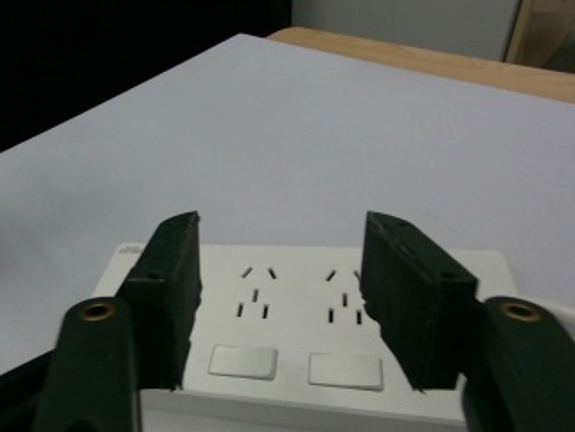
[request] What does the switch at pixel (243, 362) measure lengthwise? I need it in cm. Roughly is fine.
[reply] about 3 centimetres
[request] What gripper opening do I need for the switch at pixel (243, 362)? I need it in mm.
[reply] about 12 millimetres
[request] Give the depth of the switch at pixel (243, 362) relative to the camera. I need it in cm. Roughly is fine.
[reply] about 17 centimetres
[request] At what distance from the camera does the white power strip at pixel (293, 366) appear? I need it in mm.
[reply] about 166 millimetres
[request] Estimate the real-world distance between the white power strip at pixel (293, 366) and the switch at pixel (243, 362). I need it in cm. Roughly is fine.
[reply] about 2 centimetres
